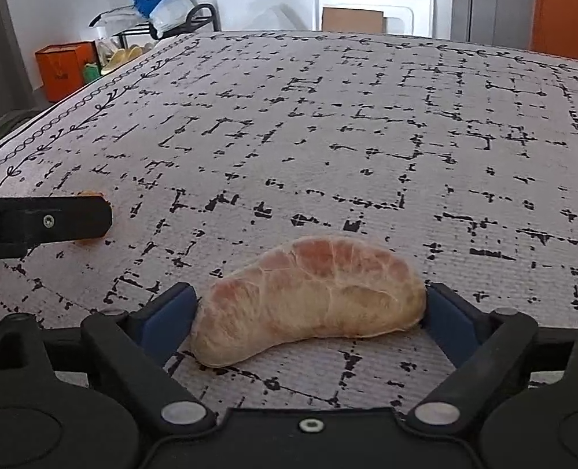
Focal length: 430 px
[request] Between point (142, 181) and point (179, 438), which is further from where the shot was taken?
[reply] point (142, 181)
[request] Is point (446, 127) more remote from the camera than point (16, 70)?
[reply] nope
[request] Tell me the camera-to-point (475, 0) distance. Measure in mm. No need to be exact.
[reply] 1294 mm
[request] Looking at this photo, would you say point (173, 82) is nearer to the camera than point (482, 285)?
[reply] nope
